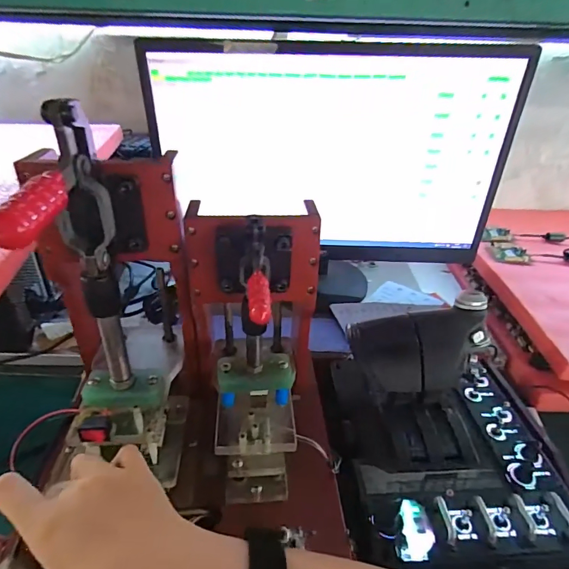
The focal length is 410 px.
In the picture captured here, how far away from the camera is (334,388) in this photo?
45.4 cm

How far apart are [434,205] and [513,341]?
22.7cm

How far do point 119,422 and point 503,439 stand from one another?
36.2 centimetres

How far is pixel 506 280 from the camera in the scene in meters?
0.622

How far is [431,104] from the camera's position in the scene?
540mm

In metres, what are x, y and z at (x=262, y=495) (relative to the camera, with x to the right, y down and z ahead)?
(-0.018, 0.173, 0.333)

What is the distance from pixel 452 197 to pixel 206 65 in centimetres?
39.0

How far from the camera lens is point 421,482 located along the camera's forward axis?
36.1 centimetres

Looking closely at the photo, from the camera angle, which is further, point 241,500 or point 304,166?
point 304,166

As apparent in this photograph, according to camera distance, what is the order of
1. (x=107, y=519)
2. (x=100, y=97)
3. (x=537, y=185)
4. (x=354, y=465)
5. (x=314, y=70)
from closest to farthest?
(x=107, y=519) < (x=354, y=465) < (x=314, y=70) < (x=100, y=97) < (x=537, y=185)

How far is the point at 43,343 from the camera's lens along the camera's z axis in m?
0.555

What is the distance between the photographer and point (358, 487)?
35.6 cm

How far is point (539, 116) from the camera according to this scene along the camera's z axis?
0.779m

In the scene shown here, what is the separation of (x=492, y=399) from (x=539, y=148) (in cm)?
60.6

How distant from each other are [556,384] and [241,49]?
22.32 inches

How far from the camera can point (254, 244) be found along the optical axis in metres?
0.277

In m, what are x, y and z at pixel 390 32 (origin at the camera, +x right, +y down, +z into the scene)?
(0.143, -0.339, 0.546)

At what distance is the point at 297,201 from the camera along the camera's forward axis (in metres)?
0.633

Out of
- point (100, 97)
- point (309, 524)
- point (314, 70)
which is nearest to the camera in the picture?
point (309, 524)

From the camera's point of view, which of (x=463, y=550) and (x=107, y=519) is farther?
(x=463, y=550)

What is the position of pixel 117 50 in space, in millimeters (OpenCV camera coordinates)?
(-289, -406, 704)

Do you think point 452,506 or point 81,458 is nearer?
point 81,458

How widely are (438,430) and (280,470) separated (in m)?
0.166
